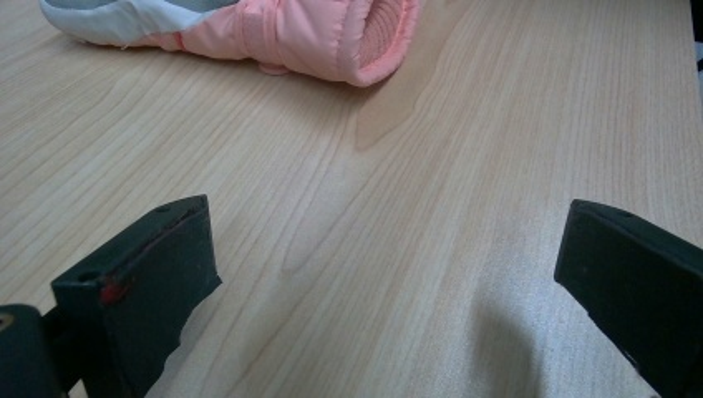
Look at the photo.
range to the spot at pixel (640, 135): 14.8cm
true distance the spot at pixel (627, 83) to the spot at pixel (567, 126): 4.6cm
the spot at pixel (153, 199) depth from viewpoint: 13.7cm
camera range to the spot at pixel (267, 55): 16.4cm
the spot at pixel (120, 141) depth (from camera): 15.6cm
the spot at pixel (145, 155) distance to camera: 15.1cm
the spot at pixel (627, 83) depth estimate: 16.7cm
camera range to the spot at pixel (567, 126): 15.2cm
